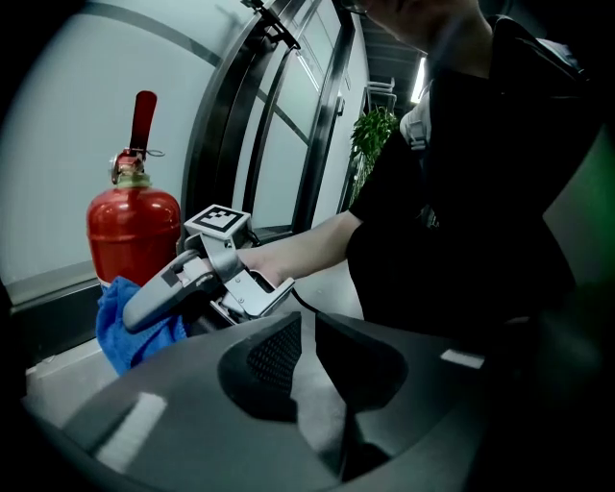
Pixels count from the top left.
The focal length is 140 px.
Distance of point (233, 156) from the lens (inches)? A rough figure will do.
18 in
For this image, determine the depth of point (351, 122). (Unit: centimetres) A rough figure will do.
145 cm
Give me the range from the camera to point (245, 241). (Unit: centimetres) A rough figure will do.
21 cm
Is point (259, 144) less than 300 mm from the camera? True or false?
false
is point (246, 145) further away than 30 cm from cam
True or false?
true
